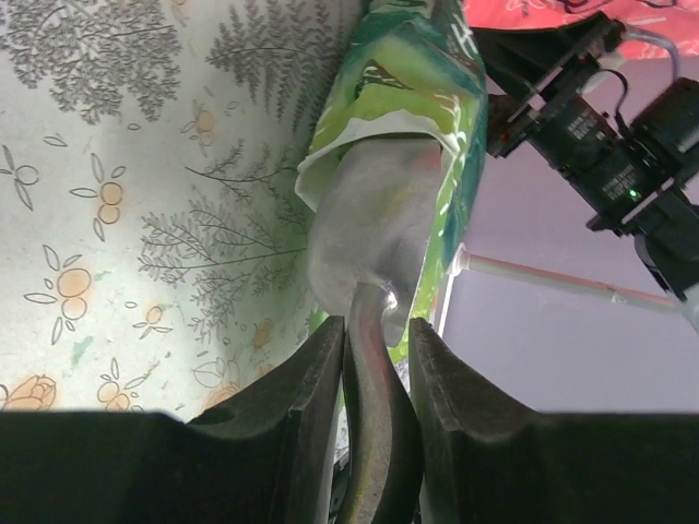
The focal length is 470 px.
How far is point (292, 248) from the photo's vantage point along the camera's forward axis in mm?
315

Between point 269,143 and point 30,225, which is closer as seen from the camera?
point 30,225

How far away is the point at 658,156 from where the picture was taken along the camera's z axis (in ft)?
1.189

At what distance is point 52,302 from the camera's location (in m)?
0.175

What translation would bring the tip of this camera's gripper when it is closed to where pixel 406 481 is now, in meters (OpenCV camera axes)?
(0.002, 0.024, -0.056)

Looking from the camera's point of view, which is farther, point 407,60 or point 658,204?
point 658,204

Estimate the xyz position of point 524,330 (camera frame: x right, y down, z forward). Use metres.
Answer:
(0.283, 0.110, 0.734)

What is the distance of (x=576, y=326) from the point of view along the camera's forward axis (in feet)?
2.297

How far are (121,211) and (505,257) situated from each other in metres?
0.645

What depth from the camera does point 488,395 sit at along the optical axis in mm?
84

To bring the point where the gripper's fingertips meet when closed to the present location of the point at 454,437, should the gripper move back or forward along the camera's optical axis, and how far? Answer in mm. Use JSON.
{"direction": "back", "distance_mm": 89}

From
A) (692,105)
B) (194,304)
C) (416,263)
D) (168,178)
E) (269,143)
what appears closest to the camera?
(416,263)

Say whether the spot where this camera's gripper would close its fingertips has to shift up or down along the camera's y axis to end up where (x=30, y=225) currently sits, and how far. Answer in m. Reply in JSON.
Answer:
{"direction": "up", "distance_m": 0.033}

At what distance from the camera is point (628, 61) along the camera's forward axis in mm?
644

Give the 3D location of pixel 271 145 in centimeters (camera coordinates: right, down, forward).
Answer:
(-4.5, -6.8, 27.8)

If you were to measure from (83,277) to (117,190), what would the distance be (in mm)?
36

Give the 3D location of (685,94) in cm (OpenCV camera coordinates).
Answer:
(26.6, -13.3, 35.0)

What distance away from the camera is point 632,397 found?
66.8 centimetres

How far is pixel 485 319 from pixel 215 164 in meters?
0.614

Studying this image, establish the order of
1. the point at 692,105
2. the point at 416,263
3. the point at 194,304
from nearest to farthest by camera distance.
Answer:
the point at 416,263, the point at 194,304, the point at 692,105

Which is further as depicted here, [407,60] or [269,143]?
[269,143]

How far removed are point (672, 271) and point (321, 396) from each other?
38.1 centimetres

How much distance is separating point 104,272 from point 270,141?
123mm

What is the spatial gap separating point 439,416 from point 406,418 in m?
0.032

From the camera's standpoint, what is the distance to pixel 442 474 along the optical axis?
6.9 cm

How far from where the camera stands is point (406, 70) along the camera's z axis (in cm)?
21.9

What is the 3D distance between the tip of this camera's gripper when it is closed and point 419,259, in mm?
26
